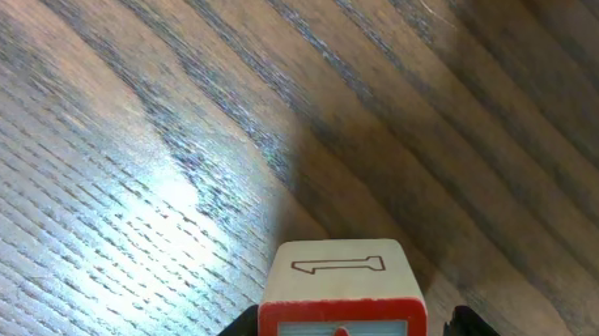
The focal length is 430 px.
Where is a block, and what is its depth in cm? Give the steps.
Pixel: (342, 309)
Endpoints: (259, 327), (425, 327)
Size in the image = 425 - 259 = 166 px
Real size ≈ 2.9 cm
Distance from the camera = focal length * real size / size in the image = 430 * 2.9 / 166 = 7.5 cm
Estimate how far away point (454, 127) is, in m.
0.099
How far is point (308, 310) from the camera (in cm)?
7.3
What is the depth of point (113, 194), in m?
0.098
